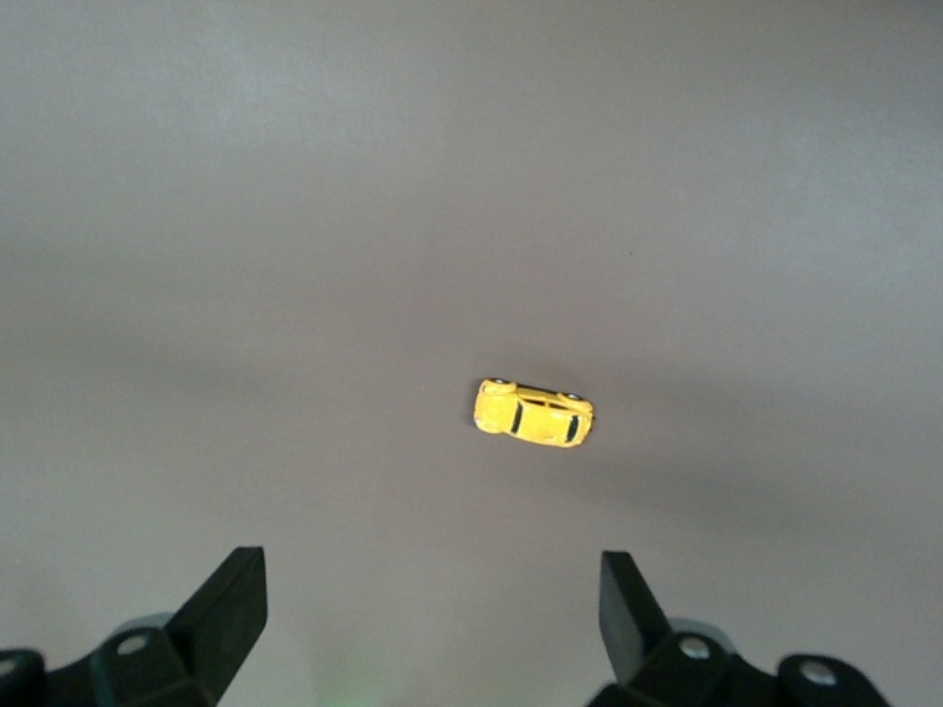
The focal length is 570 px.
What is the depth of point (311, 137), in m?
0.48
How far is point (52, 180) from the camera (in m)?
0.49
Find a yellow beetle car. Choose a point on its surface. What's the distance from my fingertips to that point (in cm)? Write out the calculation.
Where the fingertips would meet: at (437, 563), depth ≈ 16.4 cm
Yellow beetle car: at (538, 416), depth ≈ 49.0 cm
Ahead = object depth - fingertip depth = 49.0 - 16.4 = 32.6 cm
Right of the fingertips ≈ 6.5 cm
Down from the fingertips ≈ -0.8 cm
Straight-line distance = √(ahead² + right² + down²) = √(32.6² + 6.5² + (-0.8)²) = 33.3 cm
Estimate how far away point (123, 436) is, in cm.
54.8
